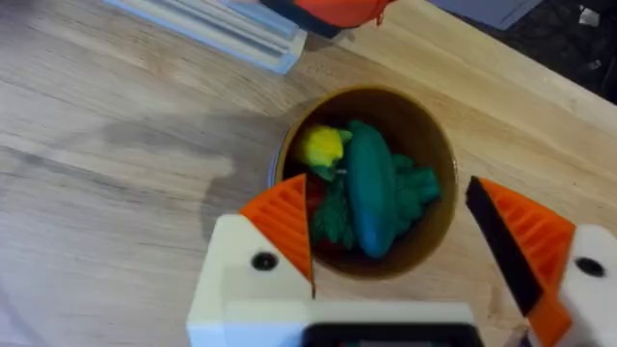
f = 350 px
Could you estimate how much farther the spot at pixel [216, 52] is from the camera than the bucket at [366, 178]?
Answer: From the viewpoint, the spot at pixel [216, 52] is farther than the bucket at [366, 178] by approximately 76mm.
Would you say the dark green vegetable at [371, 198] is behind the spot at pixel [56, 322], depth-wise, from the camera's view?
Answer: nope
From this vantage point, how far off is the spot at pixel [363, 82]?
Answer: Seen from the camera, the spot at pixel [363, 82] lies at a depth of 351mm.
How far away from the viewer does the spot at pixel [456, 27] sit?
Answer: From the lens, the spot at pixel [456, 27] is about 387mm away.
